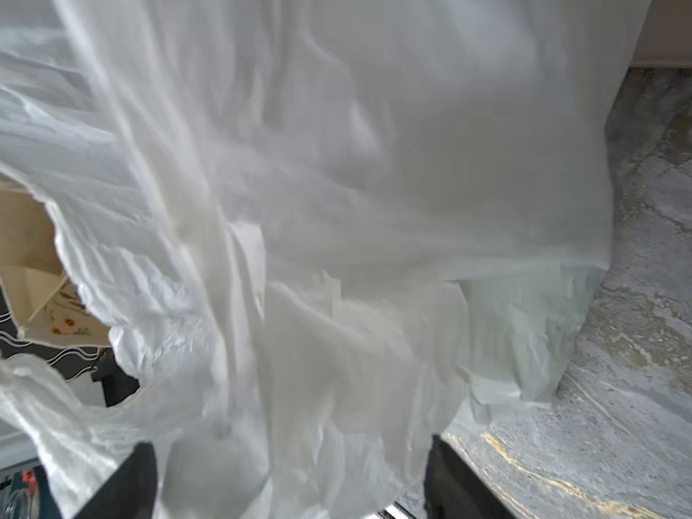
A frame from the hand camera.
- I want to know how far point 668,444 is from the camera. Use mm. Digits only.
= 279
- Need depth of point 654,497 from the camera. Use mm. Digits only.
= 282
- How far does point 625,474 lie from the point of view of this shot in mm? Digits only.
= 289
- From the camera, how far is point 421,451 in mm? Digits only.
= 161
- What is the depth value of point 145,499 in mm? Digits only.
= 81
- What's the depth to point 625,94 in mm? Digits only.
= 296
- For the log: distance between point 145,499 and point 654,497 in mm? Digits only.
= 326
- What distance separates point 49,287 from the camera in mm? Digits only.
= 337
